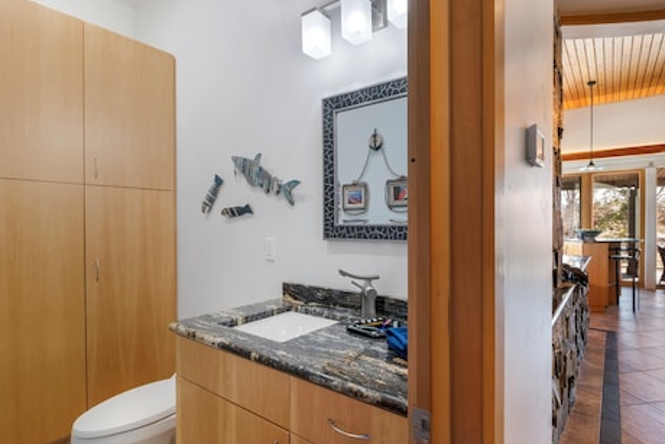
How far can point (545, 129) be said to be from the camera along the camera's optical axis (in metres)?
1.17

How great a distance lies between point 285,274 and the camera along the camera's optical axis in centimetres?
208

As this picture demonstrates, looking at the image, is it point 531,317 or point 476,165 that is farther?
point 531,317

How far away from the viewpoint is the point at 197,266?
8.50ft

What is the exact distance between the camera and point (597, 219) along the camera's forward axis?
302 inches

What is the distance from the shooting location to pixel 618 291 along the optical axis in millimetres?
6039

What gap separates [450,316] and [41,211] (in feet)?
7.60

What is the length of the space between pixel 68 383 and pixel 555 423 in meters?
2.60

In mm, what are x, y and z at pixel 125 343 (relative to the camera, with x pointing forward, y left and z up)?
(2410, 1293, -765)

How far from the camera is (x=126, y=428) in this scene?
1.55 metres

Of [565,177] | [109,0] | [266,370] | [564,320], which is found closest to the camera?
[266,370]

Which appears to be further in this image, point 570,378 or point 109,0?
point 109,0

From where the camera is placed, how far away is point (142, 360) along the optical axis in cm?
249

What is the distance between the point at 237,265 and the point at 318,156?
849mm

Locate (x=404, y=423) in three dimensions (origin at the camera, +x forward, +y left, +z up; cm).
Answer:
(88, -17, -47)

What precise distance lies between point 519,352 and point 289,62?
1.80 m

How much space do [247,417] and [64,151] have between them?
1.87 meters

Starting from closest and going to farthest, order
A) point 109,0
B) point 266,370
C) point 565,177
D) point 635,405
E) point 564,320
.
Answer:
point 266,370 → point 564,320 → point 635,405 → point 109,0 → point 565,177

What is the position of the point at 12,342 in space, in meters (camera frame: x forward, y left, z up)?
(1.98, 1.64, -0.62)

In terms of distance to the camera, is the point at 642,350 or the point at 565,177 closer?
the point at 642,350

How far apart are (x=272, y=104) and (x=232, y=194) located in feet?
1.90

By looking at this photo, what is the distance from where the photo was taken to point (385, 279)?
1.70 meters

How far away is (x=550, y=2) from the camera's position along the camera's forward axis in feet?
3.98
